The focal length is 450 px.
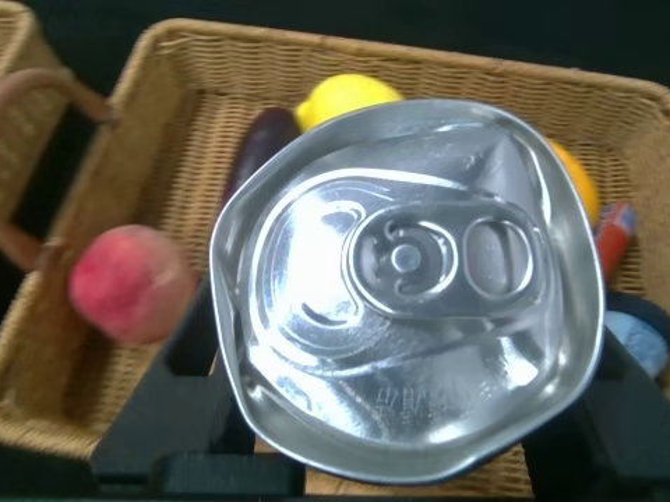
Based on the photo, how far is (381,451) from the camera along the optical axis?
0.066 m

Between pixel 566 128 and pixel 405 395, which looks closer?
pixel 405 395

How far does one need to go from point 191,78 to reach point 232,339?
1.203 feet

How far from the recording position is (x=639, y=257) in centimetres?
33.5

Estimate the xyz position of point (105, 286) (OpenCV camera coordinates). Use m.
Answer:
(-0.125, 0.019, 0.249)

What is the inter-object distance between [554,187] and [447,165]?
0.73 inches

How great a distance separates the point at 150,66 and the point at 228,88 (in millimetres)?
71

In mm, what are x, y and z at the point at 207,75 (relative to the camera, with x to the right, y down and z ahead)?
(-107, -148, 385)

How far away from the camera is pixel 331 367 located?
0.070 metres

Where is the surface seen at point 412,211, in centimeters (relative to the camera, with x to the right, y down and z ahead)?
(1.3, -0.7, 7.6)

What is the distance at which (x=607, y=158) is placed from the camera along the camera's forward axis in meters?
0.375

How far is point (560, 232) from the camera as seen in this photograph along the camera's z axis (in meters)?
0.075

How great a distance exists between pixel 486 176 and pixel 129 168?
312 mm

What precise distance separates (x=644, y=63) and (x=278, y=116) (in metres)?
0.363

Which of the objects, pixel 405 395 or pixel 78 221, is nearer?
pixel 405 395

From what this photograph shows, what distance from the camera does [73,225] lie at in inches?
10.89

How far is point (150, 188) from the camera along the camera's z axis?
1.171 feet

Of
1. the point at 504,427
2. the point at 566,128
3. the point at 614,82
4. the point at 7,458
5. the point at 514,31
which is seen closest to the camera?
the point at 504,427

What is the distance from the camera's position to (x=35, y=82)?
0.861 feet

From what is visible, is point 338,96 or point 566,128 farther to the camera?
point 566,128

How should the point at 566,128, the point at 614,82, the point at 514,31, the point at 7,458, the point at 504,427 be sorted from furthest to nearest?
the point at 514,31
the point at 566,128
the point at 614,82
the point at 7,458
the point at 504,427

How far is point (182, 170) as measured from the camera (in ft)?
1.202

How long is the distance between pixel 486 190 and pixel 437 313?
2.4 centimetres
